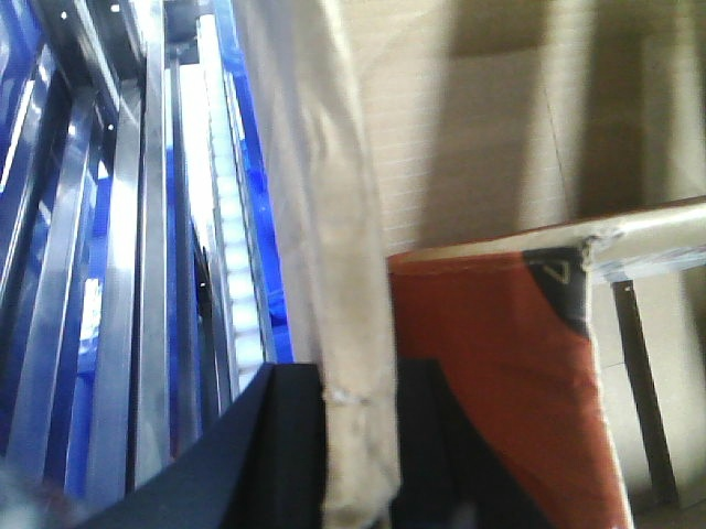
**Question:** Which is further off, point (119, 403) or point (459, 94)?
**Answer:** point (119, 403)

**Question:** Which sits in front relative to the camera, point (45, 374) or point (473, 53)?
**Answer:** point (473, 53)

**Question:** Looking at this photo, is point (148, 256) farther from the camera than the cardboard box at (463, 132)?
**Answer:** yep

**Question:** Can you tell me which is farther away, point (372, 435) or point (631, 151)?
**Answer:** point (631, 151)

